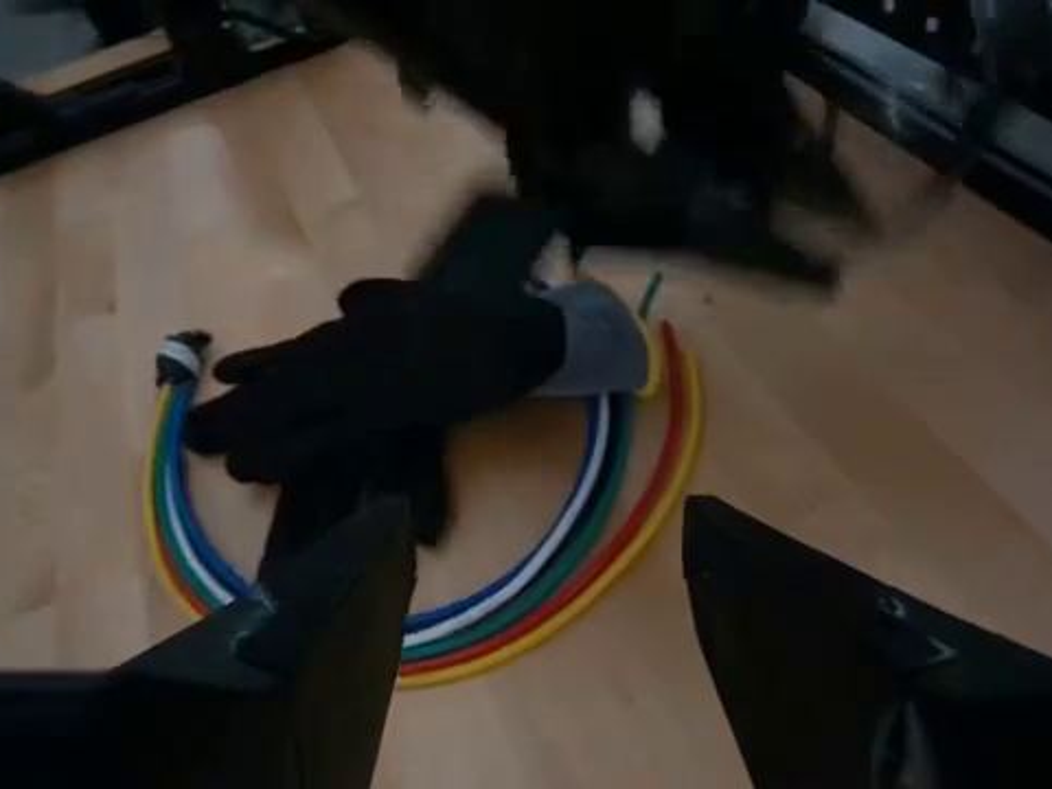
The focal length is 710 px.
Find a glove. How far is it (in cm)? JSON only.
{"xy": [430, 353], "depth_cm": 32.2}
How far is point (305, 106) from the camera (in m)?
0.576
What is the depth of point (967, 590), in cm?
26.2
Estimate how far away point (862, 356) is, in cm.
33.3
